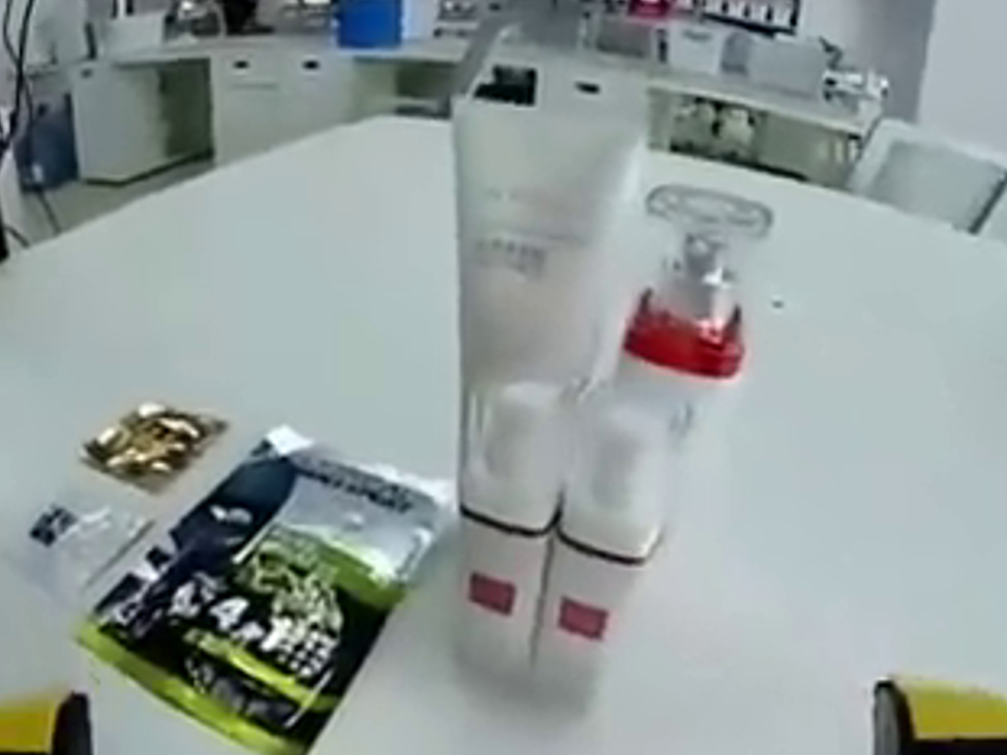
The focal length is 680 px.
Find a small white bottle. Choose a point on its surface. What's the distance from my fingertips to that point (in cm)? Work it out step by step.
Where the fingertips would meet: pixel (536, 672), depth ≈ 12.8 cm
Small white bottle: pixel (513, 458), depth ≈ 18.8 cm
Ahead = object depth − fingertip depth = 18.8 − 12.8 = 6.0 cm
Right of the fingertips ≈ -0.2 cm
Down from the fingertips ≈ -3.8 cm
Total distance = √(ahead² + right² + down²) = √(6.0² + (-0.2)² + (-3.8)²) = 7.1 cm
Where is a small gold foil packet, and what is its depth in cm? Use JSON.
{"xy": [147, 445], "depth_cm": 34.8}
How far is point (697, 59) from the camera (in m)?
2.65
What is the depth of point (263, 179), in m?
0.81
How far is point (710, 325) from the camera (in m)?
0.20
